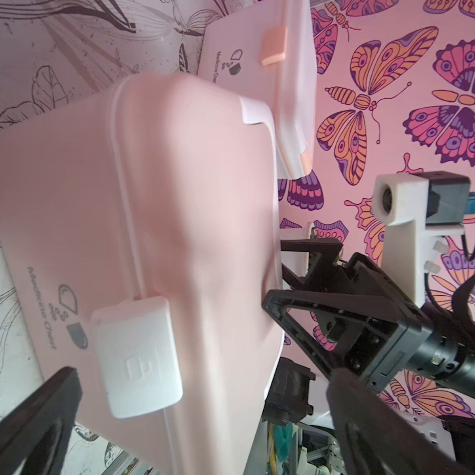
(1) For the white kit at x=234, y=37, what's the left/right correction for the gripper?
(A) 0.041 metres right (B) 0.041 metres left
Solution: A
(2) gripper pushed 0.02 metres where it points... still short of the pink kit at x=127, y=214?
(A) No (B) Yes
Solution: B
(3) sideways offset the pink kit at x=127, y=214 vs gripper
(A) 0.030 metres left (B) 0.030 metres right
Solution: A
(4) Is the white kit at x=234, y=37 beyond where the jaws end up after a 0.2 metres advance along their pointing direction?
(A) No (B) Yes
Solution: B
(5) Up or down in my own frame, to aim at the white kit at x=234, y=37?
(A) up (B) down
Solution: A
